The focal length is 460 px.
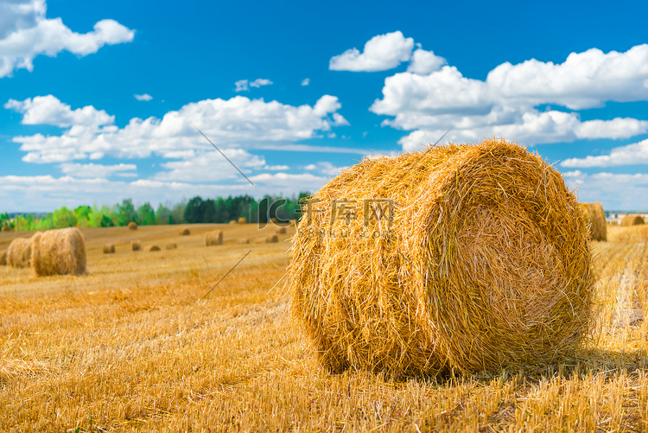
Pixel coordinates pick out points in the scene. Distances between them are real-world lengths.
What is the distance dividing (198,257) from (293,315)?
18.8m

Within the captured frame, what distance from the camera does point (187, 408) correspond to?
167 inches

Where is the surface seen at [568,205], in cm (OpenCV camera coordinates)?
(285, -13, 543)

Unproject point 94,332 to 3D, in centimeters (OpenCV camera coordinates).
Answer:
(-356, 180, 721)

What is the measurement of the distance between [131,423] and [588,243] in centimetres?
530

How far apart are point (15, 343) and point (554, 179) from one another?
749cm

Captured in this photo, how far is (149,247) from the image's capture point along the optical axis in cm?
3055

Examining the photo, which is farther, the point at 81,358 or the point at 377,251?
the point at 81,358

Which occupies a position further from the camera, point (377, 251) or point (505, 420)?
point (377, 251)

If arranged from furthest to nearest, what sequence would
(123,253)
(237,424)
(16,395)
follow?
(123,253) > (16,395) > (237,424)

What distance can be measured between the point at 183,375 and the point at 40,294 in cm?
818

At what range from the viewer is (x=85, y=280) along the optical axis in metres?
14.4

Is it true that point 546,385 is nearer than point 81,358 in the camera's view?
Yes

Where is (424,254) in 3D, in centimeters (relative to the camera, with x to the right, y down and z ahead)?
(97, 37, 448)

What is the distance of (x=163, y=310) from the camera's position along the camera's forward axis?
8.66m

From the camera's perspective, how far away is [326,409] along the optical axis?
13.6ft

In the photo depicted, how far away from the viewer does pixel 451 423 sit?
3.97 meters

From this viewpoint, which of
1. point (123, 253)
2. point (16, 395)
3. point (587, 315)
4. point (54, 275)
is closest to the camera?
point (16, 395)

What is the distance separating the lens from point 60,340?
671 cm

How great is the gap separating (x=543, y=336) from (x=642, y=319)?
9.86ft

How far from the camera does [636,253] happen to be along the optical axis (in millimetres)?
15750

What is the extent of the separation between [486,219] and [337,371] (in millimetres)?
2446

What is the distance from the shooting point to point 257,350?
596cm
